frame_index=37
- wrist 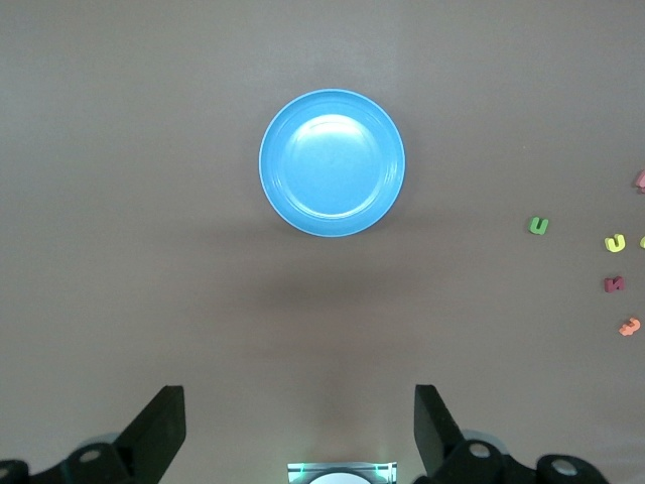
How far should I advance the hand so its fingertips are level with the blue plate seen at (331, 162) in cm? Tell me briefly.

Something like 39.1 centimetres.

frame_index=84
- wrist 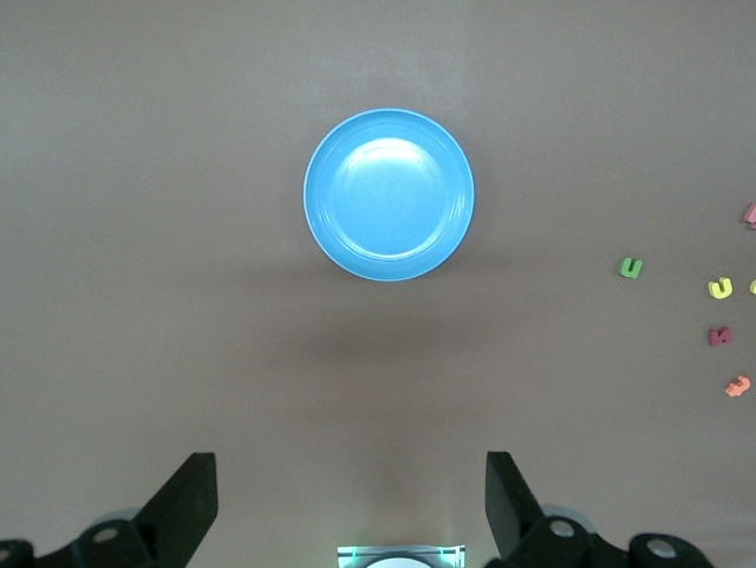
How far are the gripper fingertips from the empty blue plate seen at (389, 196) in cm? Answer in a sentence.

It's 41.7 centimetres.

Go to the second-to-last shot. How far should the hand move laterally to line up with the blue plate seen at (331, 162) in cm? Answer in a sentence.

That's 1.7 centimetres right.

